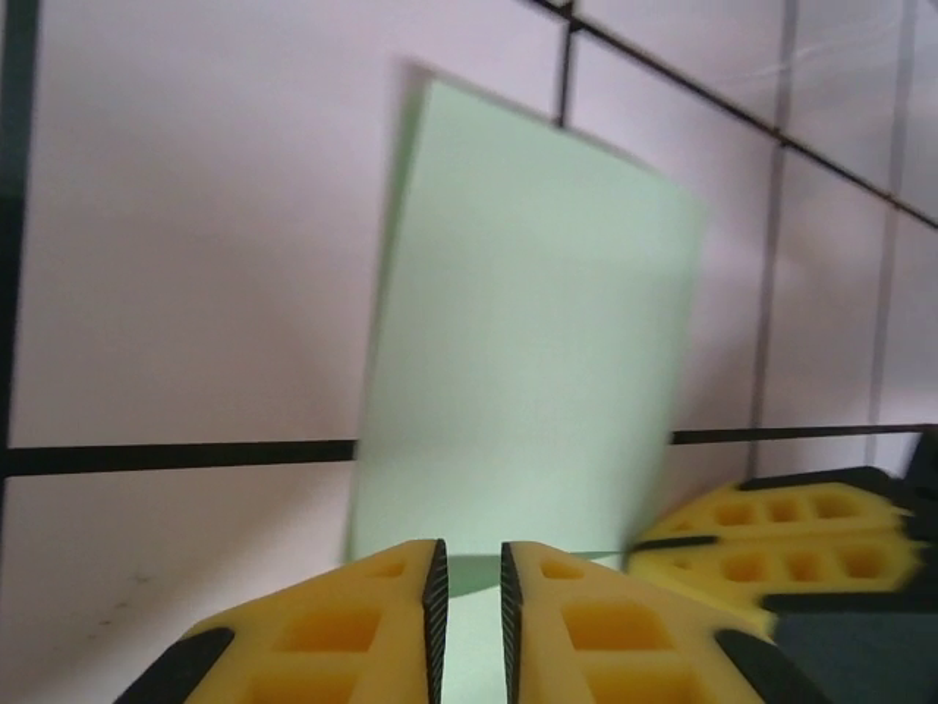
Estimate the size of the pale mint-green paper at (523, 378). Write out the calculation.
Real size ≈ 9.6 cm
Edge pixels: (500, 542), (559, 131)
Apparent size = √((559 - 500)² + (542 - 131)²) = 415 px
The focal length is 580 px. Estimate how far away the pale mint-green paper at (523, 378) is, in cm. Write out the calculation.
Depth = focal length × real size / apparent size = 580 × 9.6 / 415 = 13.4 cm
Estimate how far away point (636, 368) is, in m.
0.156
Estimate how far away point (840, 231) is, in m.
0.224
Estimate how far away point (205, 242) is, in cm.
9.2
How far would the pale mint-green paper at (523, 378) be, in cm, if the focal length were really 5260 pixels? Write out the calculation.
Depth = focal length × real size / apparent size = 5260 × 9.6 / 415 = 121.7 cm
